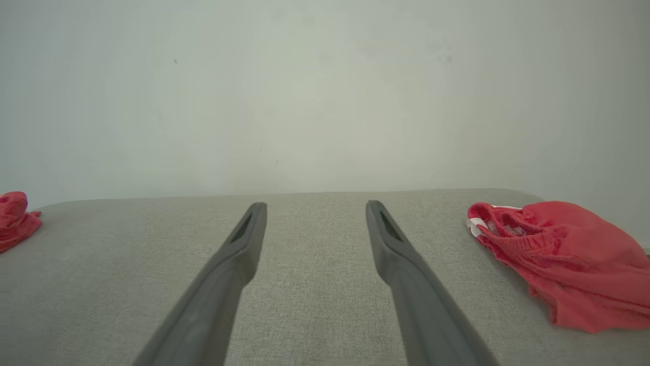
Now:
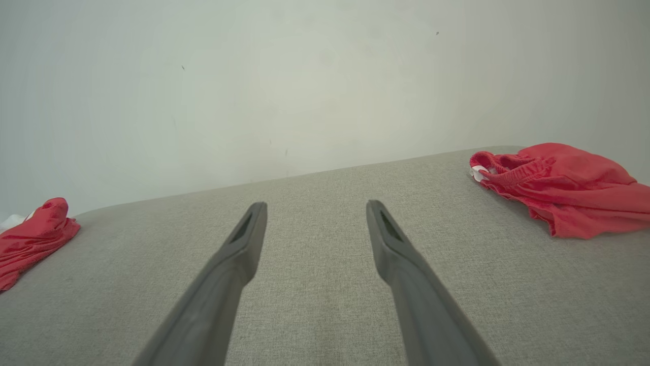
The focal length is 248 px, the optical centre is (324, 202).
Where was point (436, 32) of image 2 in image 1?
[448, 60]
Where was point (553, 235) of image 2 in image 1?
[554, 323]
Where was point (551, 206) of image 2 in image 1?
[555, 286]
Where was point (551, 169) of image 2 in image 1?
[560, 243]
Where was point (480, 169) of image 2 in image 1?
[479, 223]
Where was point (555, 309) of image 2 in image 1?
out of view
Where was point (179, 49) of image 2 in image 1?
[173, 44]
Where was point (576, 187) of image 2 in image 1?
[586, 269]
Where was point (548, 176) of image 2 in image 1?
[556, 253]
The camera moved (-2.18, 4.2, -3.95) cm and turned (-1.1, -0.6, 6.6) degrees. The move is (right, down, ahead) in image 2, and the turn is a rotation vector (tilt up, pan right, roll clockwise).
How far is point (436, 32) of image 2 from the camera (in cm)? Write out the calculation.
Match in image 1: (448, 60)
Lens distortion: small
Corrected for the turn = (448, 60) rotated by (1.1, 0.6, -6.6) degrees = (435, 39)
Shift in y = 39 - 32 = 7 px, too small to triangulate
Estimated depth ≈ 51.9 cm
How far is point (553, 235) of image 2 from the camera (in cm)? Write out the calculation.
Match in image 1: (554, 323)
Lens distortion: too large to triangulate
Estimated depth ≈ 23.6 cm
